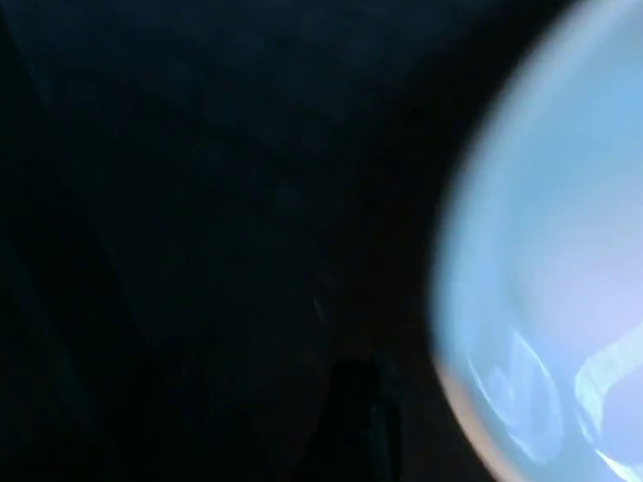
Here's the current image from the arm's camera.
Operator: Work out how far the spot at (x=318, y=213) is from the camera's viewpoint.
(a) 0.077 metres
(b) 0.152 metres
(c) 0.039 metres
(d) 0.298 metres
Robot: b
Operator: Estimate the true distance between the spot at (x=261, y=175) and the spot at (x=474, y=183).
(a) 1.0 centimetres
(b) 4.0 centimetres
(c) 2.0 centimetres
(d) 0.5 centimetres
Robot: b
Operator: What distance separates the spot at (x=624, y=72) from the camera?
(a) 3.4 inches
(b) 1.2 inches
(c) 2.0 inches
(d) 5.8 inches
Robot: d
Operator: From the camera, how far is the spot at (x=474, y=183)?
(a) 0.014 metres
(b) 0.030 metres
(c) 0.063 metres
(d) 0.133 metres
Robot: d
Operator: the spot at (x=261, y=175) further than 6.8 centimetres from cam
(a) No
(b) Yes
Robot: b
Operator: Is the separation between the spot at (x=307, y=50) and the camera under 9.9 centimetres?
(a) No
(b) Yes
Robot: a
